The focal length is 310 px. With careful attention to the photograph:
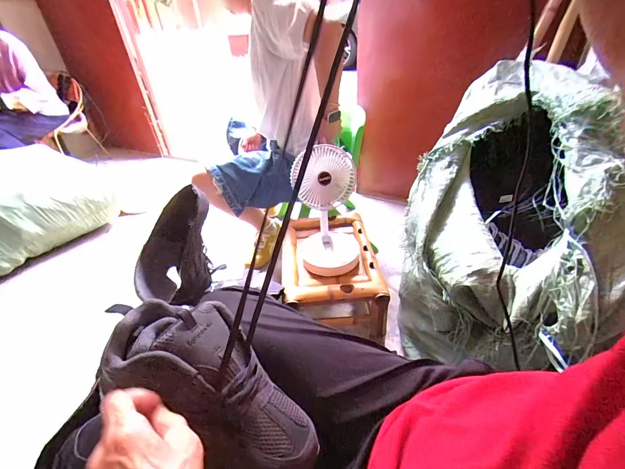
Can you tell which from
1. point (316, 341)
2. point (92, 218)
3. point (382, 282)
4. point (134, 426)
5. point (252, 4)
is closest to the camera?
point (134, 426)

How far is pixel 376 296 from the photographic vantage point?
77.3cm

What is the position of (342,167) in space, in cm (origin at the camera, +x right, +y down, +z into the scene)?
(7.8, -17.6, 81.5)

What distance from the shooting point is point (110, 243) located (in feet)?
4.944

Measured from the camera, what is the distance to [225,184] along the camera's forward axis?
3.284ft

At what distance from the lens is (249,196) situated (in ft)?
3.388

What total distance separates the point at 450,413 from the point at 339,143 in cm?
115.2

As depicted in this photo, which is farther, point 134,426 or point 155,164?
point 155,164

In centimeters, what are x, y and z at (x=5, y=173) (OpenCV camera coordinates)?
(-127.6, -25.1, 129.2)

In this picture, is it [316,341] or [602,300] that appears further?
[602,300]

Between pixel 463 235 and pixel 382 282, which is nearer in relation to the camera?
pixel 463 235

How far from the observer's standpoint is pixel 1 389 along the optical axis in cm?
87.8

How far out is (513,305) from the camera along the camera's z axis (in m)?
0.545

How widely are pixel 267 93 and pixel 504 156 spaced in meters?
0.752

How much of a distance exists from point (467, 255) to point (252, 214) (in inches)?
32.28

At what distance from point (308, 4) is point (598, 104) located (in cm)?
69.4

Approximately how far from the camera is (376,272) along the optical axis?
0.829 metres

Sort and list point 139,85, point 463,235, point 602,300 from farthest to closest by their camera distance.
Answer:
point 139,85, point 463,235, point 602,300

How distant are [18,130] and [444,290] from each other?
2.368m

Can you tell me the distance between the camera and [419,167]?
0.803 meters

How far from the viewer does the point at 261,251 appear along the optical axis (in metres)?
1.277

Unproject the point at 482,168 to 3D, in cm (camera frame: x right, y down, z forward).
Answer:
(43.4, -16.7, 79.3)

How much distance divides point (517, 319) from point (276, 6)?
97.4cm
